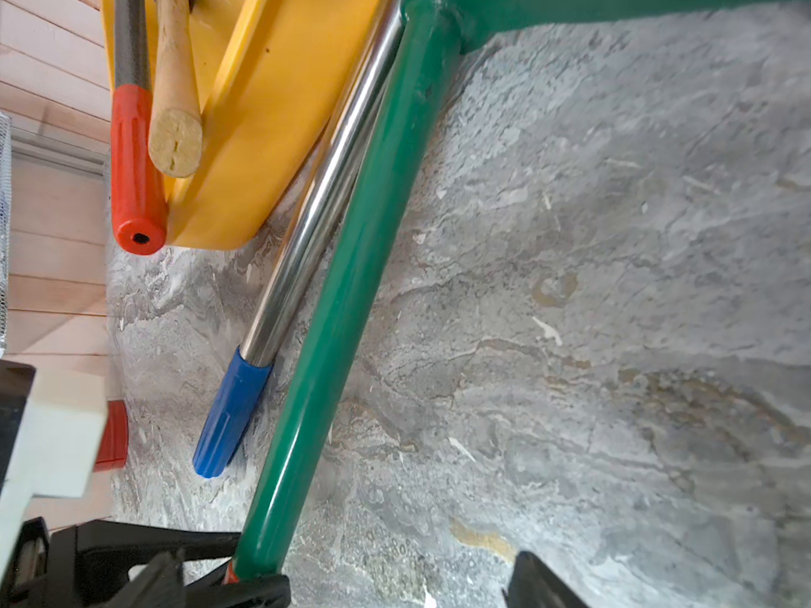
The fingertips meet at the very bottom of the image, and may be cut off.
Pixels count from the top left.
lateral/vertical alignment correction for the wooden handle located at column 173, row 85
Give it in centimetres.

left: 8.0 centimeters, then up: 10.5 centimeters

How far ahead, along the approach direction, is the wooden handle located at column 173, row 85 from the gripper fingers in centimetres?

15.0 centimeters

